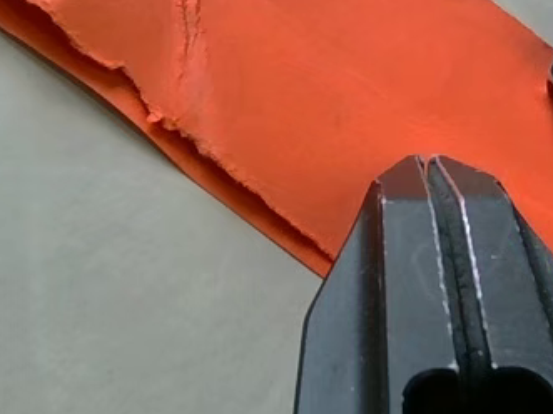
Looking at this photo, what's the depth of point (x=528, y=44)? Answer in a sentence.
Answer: I'd say 0.128 metres.
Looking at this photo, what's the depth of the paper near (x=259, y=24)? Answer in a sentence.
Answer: I'd say 0.113 metres.
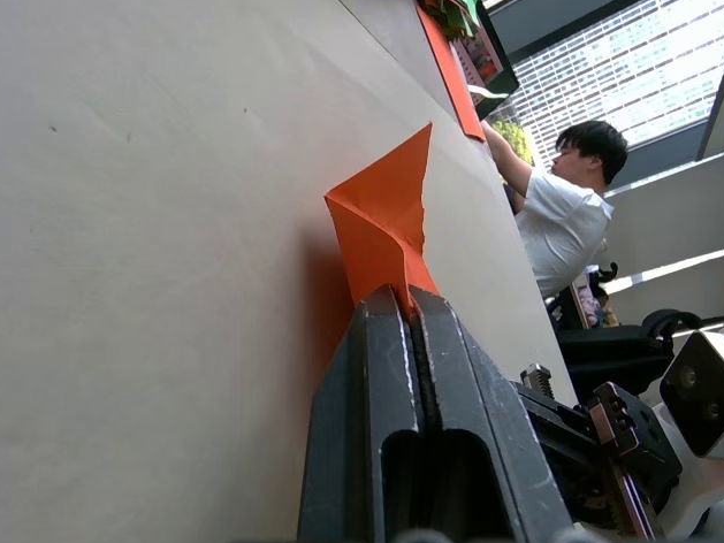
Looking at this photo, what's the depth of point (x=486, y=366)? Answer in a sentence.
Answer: I'd say 0.069 metres.
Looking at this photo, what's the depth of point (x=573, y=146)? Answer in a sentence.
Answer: I'd say 1.159 metres.
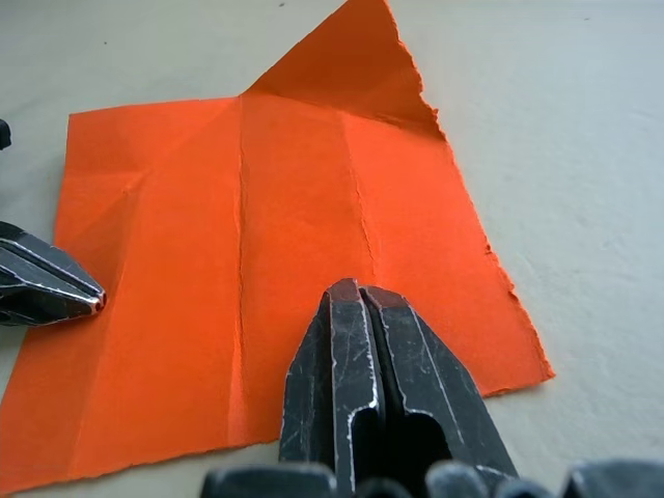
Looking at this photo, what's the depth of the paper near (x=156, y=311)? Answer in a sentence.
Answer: I'd say 0.120 metres.
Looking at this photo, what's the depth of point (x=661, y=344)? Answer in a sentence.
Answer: I'd say 0.093 metres.
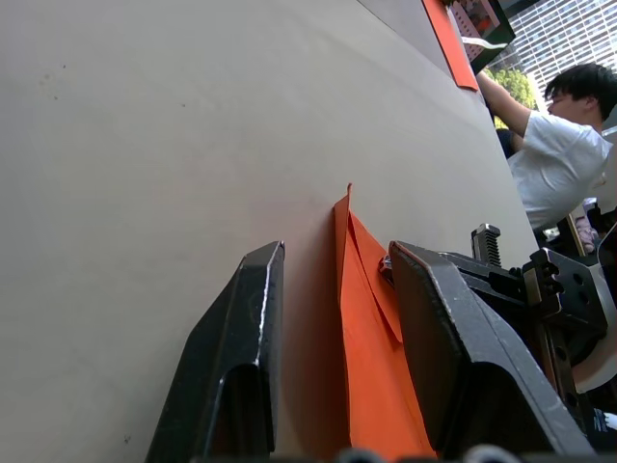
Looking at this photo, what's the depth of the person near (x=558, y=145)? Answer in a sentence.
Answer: I'd say 1.013 metres.
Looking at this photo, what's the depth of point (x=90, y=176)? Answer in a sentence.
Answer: I'd say 0.096 metres.
